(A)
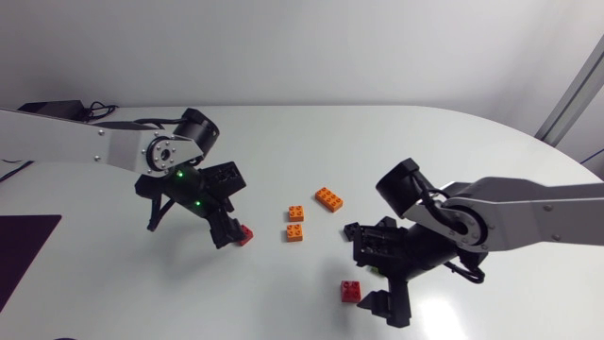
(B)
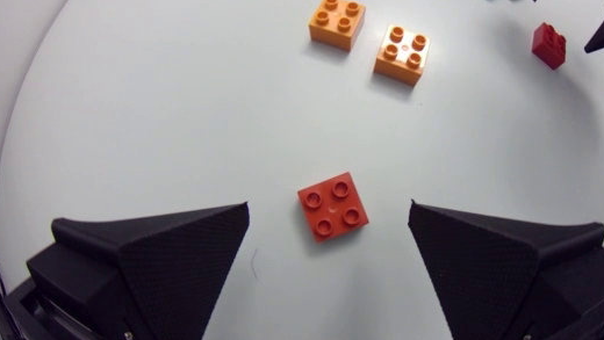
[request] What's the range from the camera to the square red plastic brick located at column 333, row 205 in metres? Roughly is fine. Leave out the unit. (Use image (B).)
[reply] 0.14
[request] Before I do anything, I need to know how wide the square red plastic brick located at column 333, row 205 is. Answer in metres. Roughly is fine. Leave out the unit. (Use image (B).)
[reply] 0.03
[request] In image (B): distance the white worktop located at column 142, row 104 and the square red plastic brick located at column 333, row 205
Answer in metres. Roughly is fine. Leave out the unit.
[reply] 0.18
